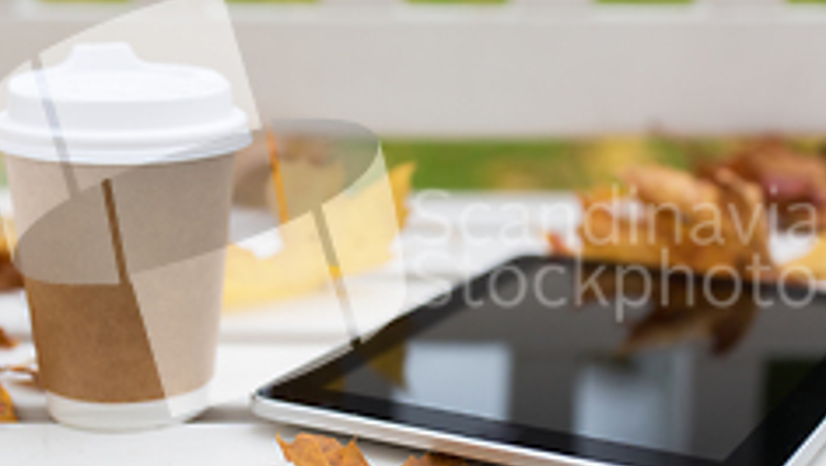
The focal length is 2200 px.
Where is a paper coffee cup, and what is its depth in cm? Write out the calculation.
Location: (120, 229)
Edges: (113, 43), (131, 425)
Apparent size = sqrt((131 - 113)^2 + (425 - 43)^2) = 382 px
True size: about 11.9 cm
Depth = focal length * true size / apparent size = 2200 * 11.9 / 382 = 68.5 cm
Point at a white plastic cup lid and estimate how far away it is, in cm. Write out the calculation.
Location: (117, 110)
Edges: (1, 110), (246, 117)
Apparent size = sqrt((246 - 1)^2 + (117 - 110)^2) = 245 px
True size: about 7.5 cm
Depth = focal length * true size / apparent size = 2200 * 7.5 / 245 = 67.3 cm
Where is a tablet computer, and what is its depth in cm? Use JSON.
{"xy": [610, 376], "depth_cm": 75.2}
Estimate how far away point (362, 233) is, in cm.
89.2
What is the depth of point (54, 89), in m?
0.675
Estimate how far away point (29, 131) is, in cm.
67.4
